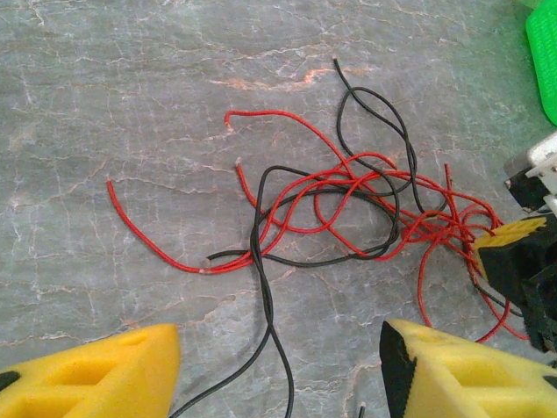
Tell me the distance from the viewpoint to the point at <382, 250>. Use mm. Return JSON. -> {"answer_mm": 303}
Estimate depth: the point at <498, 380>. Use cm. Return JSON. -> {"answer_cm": 6.6}
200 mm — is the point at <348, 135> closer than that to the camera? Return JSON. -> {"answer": false}
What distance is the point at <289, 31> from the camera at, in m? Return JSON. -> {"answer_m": 0.341}
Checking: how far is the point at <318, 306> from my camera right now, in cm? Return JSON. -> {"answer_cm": 26.8}
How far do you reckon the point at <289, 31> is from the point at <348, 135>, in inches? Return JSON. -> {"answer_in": 4.7}
